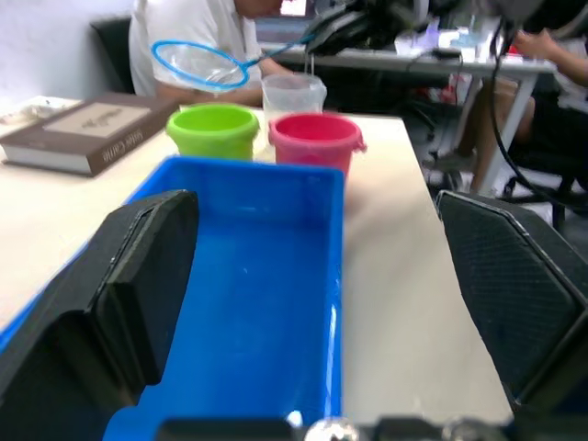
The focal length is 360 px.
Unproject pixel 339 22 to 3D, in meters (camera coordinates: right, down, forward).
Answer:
(0.052, -0.210, 0.382)

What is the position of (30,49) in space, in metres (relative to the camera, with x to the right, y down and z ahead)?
(-0.535, -0.349, 0.736)

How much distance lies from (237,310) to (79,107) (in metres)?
0.572

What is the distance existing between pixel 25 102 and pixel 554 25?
0.875m

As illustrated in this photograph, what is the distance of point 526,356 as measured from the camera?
0.211 feet

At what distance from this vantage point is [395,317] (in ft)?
0.997

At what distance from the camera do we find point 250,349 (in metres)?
0.264

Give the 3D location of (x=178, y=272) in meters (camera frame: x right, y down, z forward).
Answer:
(-0.025, 0.012, 0.079)

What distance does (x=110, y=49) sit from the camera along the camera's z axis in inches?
36.25

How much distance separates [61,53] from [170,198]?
3.122 feet

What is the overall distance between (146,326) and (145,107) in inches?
26.83

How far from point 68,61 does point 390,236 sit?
847 millimetres

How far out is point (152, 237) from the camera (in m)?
0.066

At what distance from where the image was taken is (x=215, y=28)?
0.873 metres

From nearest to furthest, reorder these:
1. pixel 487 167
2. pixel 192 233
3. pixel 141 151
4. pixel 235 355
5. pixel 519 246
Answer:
pixel 519 246 → pixel 192 233 → pixel 235 355 → pixel 141 151 → pixel 487 167

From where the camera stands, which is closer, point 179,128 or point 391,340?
point 391,340

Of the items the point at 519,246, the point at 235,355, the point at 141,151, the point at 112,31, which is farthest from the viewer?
the point at 112,31

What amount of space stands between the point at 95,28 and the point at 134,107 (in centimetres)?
41.1

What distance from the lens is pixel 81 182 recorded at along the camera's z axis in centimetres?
49.8

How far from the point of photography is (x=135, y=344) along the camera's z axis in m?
0.064

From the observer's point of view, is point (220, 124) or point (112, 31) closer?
point (220, 124)

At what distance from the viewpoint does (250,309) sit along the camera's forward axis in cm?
29.3

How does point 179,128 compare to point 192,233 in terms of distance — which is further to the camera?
point 179,128
